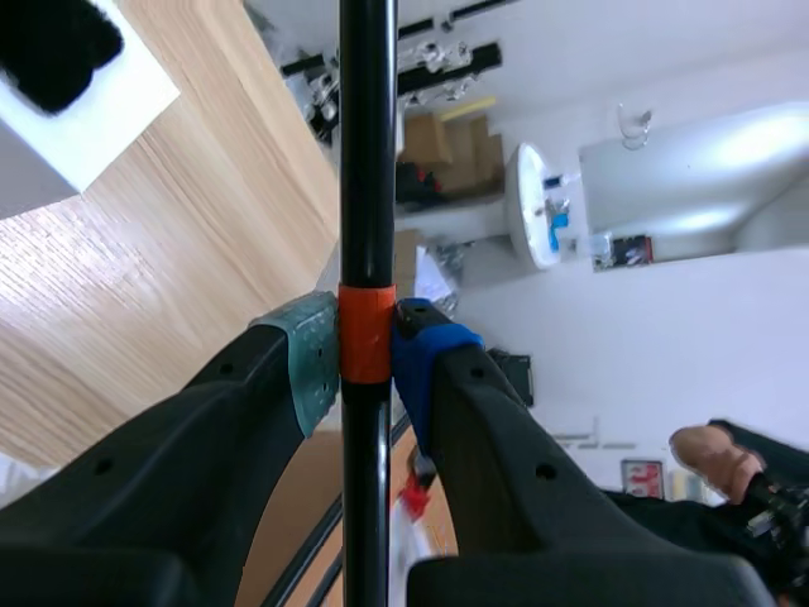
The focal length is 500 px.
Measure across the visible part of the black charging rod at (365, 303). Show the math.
True span ~ 1.2 cm
Endpoints: (338, 303), (393, 303)
Apparent span = 393 - 338 = 55 px
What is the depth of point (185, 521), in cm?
6.6
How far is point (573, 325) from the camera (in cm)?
224.4
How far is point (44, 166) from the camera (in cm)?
24.4
